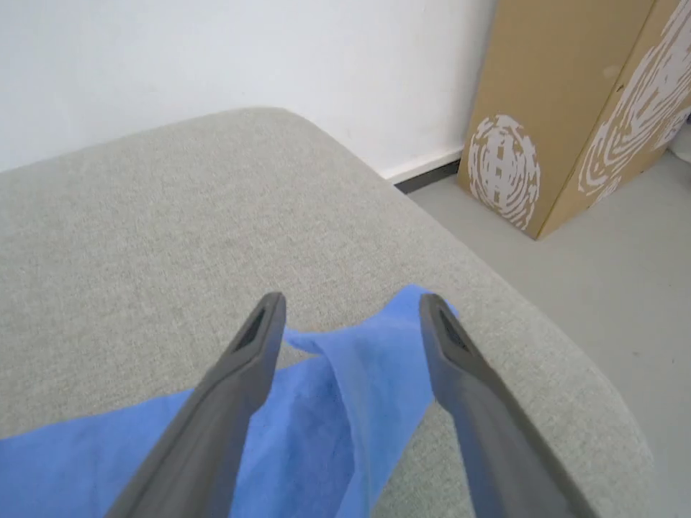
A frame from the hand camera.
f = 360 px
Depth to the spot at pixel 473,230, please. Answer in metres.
It's about 0.758 metres away.
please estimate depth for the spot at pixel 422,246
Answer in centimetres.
Maybe 25.9 centimetres.
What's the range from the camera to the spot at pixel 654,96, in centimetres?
Depth: 60.4 centimetres.
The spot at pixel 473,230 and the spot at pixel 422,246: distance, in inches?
About 21.6 inches, straight-line.
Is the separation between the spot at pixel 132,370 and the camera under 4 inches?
No.
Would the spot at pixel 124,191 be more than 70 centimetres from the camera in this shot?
No.
